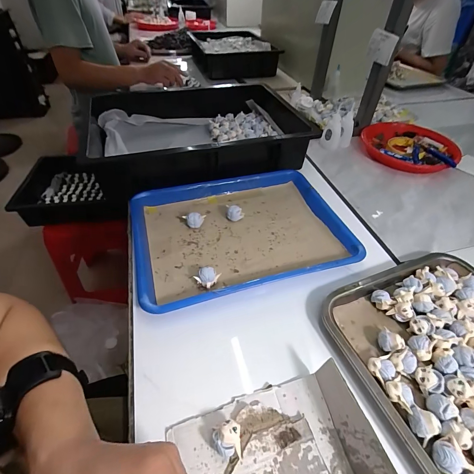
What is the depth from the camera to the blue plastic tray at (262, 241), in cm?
46.4
